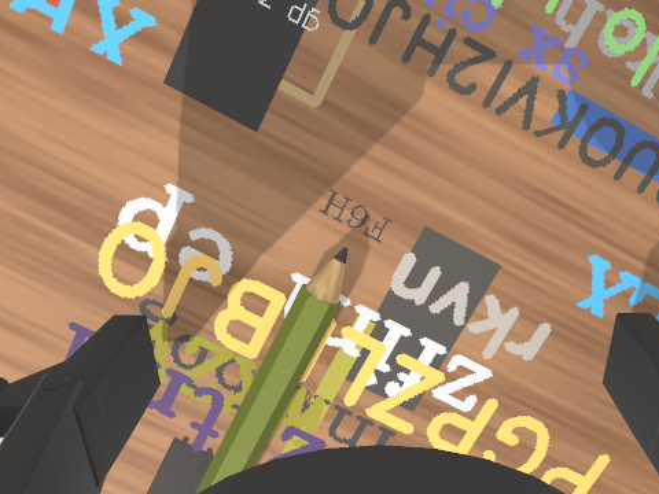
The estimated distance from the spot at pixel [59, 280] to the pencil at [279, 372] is 61mm.
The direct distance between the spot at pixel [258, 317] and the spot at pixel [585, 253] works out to 83mm.
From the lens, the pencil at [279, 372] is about 131mm away.
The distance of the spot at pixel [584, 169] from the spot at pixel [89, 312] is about 128mm.
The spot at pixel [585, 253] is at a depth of 127mm.
